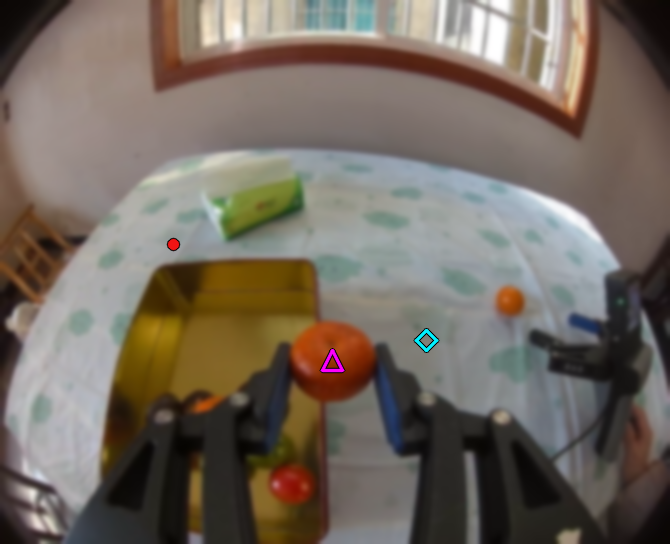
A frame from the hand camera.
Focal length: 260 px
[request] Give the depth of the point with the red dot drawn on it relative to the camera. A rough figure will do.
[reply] About 329 millimetres.
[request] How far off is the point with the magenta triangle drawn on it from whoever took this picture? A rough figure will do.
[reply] I'd say 100 millimetres.
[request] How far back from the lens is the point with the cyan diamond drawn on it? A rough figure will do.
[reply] 246 millimetres or so.
